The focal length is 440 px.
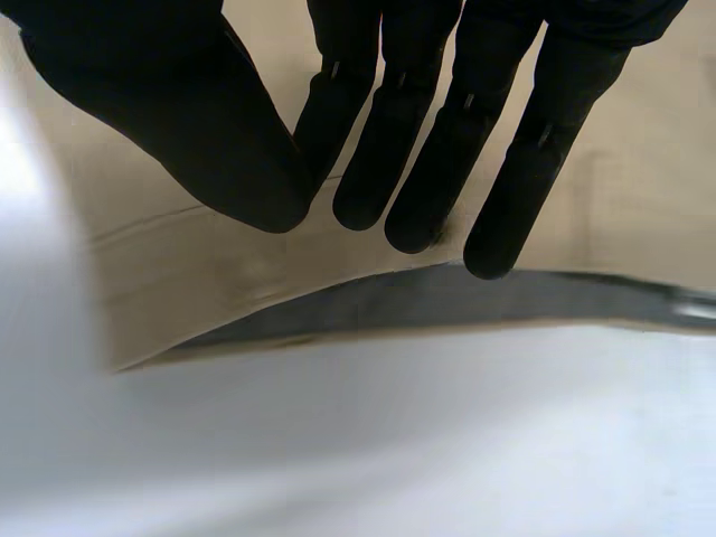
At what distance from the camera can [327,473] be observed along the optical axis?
6.98 inches

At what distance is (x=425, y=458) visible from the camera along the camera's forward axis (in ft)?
0.592

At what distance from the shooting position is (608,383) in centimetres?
21.8

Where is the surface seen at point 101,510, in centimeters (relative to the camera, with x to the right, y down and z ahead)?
(-9.6, 9.4, 16.6)

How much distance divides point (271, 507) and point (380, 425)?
0.176 ft

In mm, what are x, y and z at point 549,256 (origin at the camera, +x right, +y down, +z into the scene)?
(101, -4, 227)

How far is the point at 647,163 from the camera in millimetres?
263

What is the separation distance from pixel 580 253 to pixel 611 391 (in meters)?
0.071

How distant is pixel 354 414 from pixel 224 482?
57 millimetres

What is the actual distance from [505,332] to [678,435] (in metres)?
0.114

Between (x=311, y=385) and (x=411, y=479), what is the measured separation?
0.055 m

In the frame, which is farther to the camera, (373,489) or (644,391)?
(644,391)

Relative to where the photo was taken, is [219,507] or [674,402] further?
[674,402]

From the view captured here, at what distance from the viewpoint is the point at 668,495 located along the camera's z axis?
0.711ft

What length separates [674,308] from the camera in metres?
0.243

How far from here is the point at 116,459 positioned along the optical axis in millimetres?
169

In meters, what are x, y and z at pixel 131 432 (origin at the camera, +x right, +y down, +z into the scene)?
(-0.087, 0.065, 0.171)

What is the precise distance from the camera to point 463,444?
0.186m

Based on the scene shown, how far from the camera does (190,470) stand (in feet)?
0.561

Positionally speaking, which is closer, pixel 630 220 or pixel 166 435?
pixel 166 435
